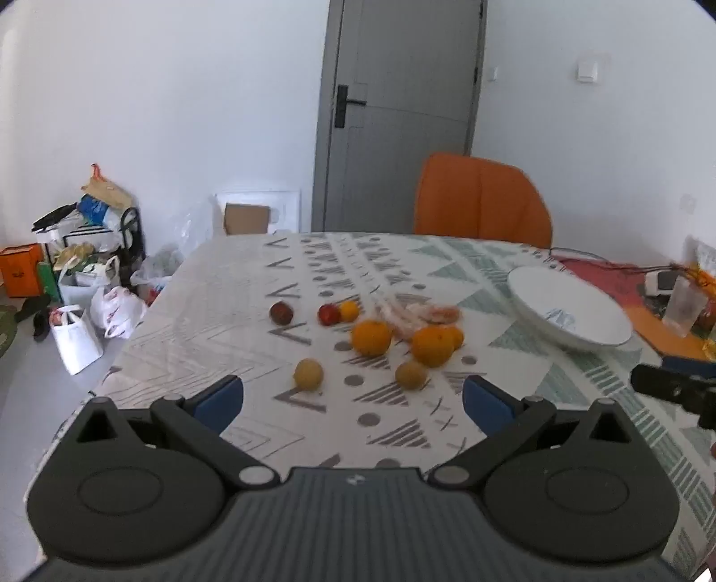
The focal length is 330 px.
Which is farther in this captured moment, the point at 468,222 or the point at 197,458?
the point at 468,222

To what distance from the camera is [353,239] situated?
58.4 cm

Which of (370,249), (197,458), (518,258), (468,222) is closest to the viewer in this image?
(197,458)

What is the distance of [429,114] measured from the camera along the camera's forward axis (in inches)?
62.09

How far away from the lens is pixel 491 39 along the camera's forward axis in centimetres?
130.1

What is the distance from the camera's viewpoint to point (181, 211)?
1.474m

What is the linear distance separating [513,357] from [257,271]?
34.7cm

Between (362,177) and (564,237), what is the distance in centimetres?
106.2

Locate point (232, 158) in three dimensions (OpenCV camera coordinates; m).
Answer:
(-0.630, -0.722, 1.521)

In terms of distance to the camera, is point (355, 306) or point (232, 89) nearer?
point (355, 306)

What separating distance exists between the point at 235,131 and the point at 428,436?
5.505 feet

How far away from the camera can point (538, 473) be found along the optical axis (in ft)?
0.178

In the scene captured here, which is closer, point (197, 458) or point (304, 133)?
point (197, 458)

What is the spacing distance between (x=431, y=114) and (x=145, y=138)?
60.61 inches

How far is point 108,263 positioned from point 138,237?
0.353 meters

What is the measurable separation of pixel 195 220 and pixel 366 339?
1.465 m

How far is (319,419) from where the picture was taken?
249 mm

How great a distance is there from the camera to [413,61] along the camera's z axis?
140.6 centimetres

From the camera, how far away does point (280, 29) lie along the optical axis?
1.214 metres

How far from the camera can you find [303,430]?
23.6cm

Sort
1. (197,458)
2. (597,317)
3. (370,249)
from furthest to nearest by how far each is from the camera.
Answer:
1. (370,249)
2. (597,317)
3. (197,458)

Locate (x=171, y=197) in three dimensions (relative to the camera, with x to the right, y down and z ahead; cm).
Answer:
(-99.1, -55.1, 154.3)

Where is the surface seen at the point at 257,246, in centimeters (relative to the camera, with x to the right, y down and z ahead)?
(-16.0, -8.6, 52.7)
